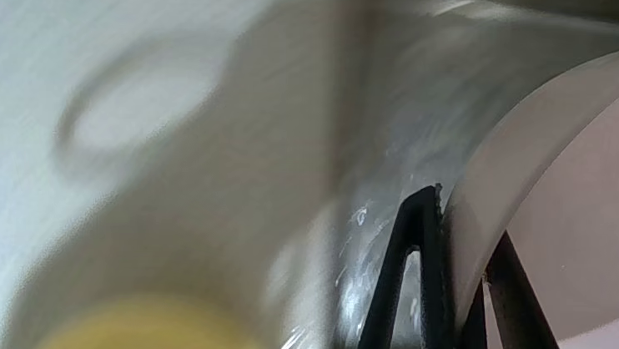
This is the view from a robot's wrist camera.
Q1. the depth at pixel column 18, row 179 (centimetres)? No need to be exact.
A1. 31 cm

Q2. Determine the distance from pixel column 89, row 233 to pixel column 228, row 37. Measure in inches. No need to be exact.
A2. 5 in

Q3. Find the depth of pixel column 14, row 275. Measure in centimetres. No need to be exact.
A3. 31 cm

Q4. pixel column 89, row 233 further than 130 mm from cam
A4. yes

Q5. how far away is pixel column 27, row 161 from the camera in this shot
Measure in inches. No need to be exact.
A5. 12 in

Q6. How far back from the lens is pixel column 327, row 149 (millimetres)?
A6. 312 mm

